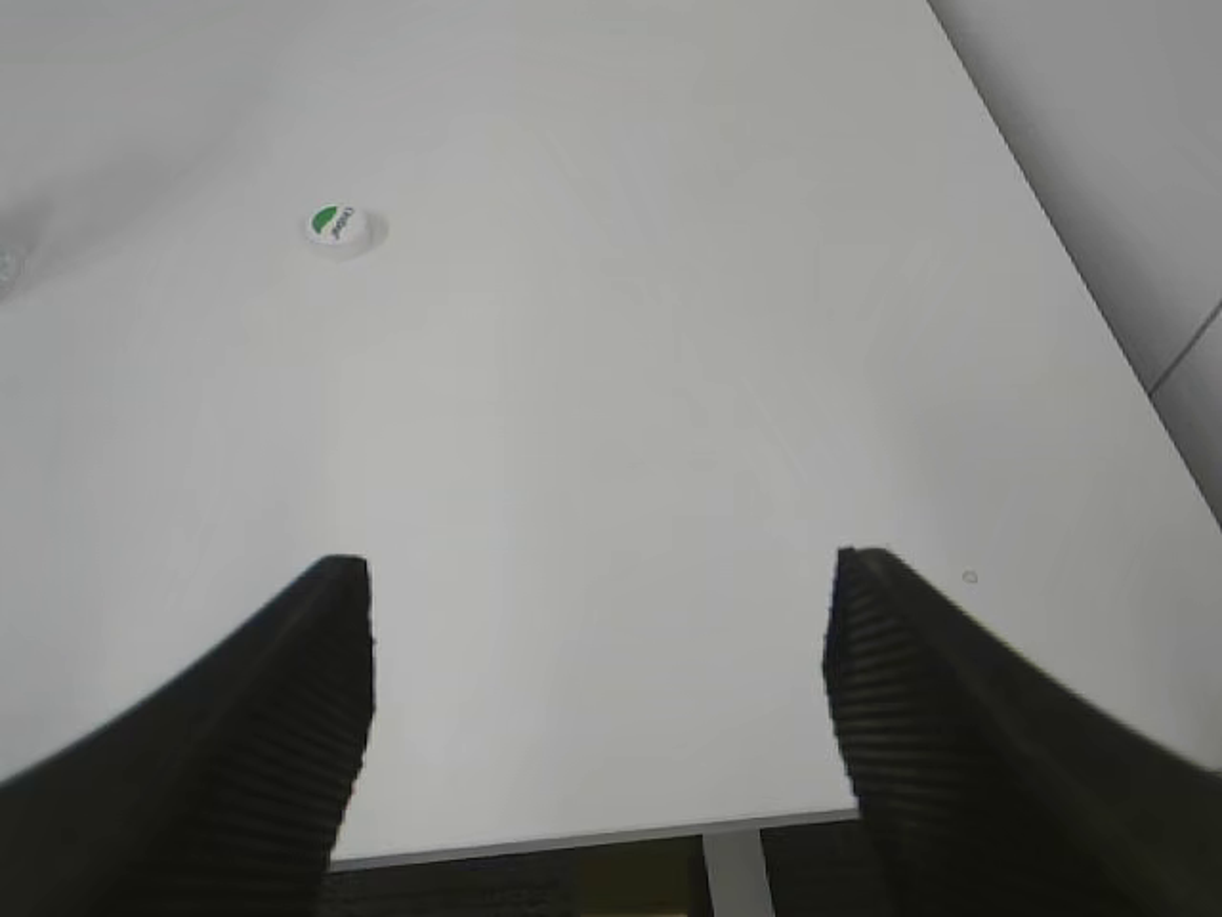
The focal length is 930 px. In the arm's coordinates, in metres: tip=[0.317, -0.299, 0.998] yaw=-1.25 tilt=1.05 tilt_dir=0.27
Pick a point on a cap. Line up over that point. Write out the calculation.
Cap: at (338, 228)
Where the gripper would land: (541, 897)
Error right in the picture ~ -0.101 m
Error up in the picture ~ 0.281 m
Picture right, in the arm's axes = (cos(yaw), sin(yaw)) = (cos(-1.25), sin(-1.25)) = (0.315, -0.949)
Picture up, in the arm's axes = (-sin(yaw), cos(yaw)) = (0.949, 0.315)
Move = error right * picture right + error up * picture up = -0.101 * (0.315, -0.949) + 0.281 * (0.949, 0.315) = (0.235, 0.184) m
New position = tip + move = (0.317, -0.299) + (0.235, 0.184) = (0.552, -0.115) m
Distance to move = sqrt(0.235**2 + 0.184**2) = 0.298 m
Already lined up (within 0.02 m)? 0.298 >= 0.02, so no
